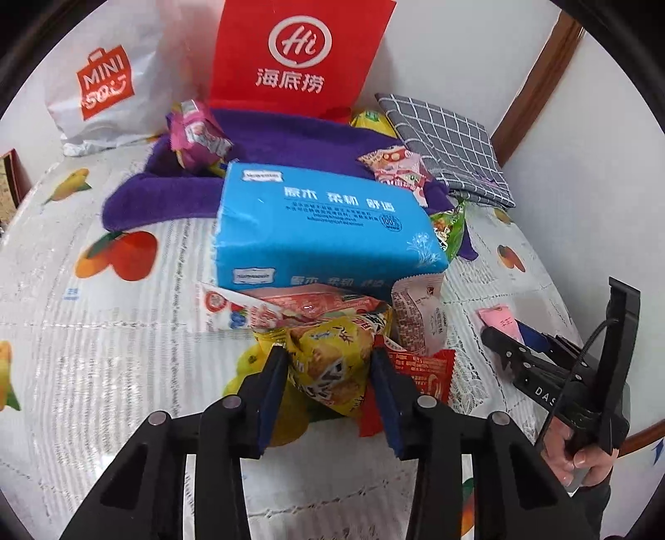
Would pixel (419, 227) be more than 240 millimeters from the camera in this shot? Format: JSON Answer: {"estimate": false}
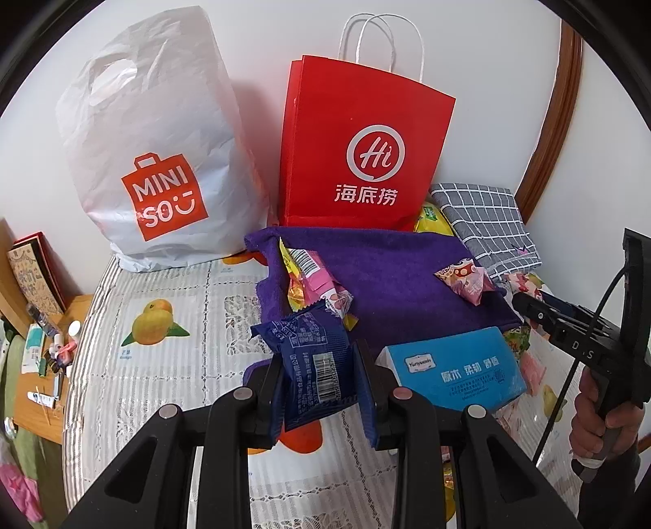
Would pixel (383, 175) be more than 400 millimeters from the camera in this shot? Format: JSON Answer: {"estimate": false}
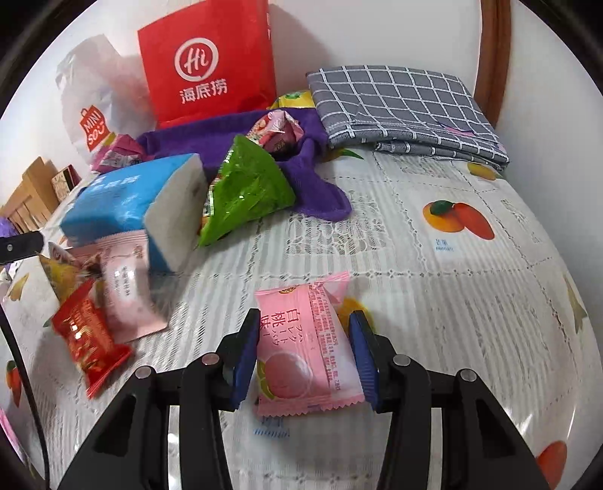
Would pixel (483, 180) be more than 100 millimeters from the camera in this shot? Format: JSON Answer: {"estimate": true}
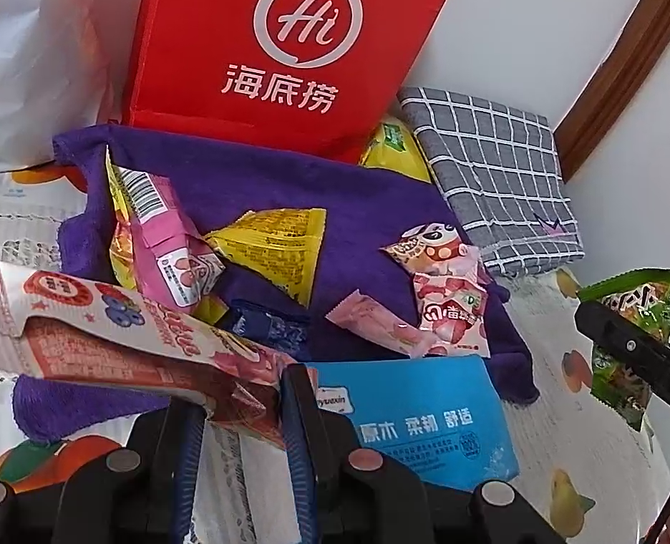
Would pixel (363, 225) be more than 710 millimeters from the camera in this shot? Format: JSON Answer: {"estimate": false}
